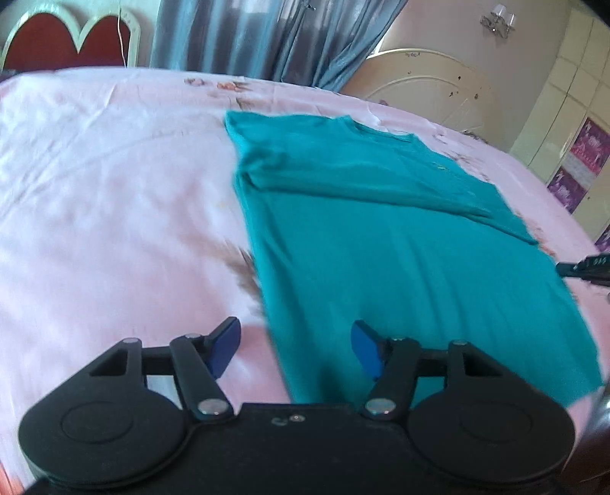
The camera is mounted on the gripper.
**Question:** Please verify whether the lens is less than 30cm from the point at (493, 194). True or false?
**Answer:** false

**Question:** in the picture how much farther away the point at (449, 41) is than the point at (459, 178)
Reply in plain English.
**Answer:** My estimate is 90.3cm.

**Question:** The point at (467, 128) is how far from the camera? Reply in plain English.
**Answer:** 195.8cm or so.

**Question:** whats closer to the camera the point at (313, 330) or the point at (529, 335)
Reply in plain English.
**Answer:** Pretty sure it's the point at (313, 330).

**Question:** From the camera, how far is the point at (347, 31)? Reply in plain English.
**Answer:** 128.5cm from the camera.

**Question:** Straight-line distance, the point at (493, 194) to the point at (347, 31)? Reply in plain English.
**Answer:** Around 148.2cm.

